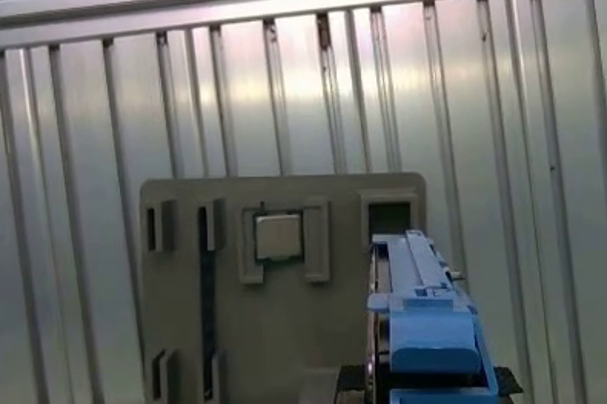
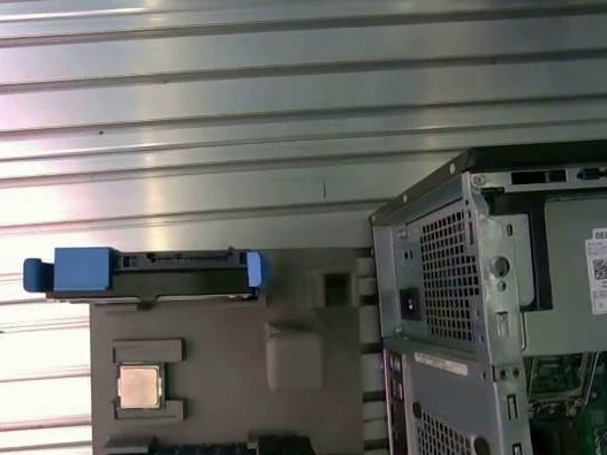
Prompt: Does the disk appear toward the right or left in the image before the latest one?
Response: right

